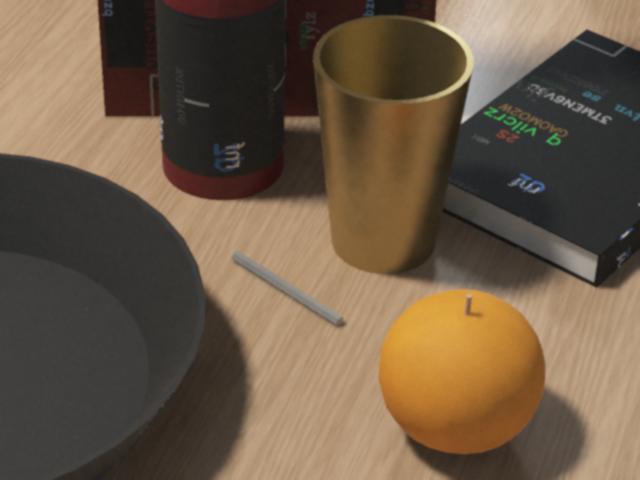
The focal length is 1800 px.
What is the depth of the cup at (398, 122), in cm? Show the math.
Actual size: about 12.6 cm
Endpoints: (388, 15), (413, 268)
Size in pixels = sqrt((413 - 388)^2 + (268 - 15)^2) = 254 px
Distance = focal length * actual size / size in pixels = 1800 * 12.6 / 254 = 89.3 cm
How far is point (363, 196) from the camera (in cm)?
86.5
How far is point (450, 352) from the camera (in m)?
0.762
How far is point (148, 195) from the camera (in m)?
0.945
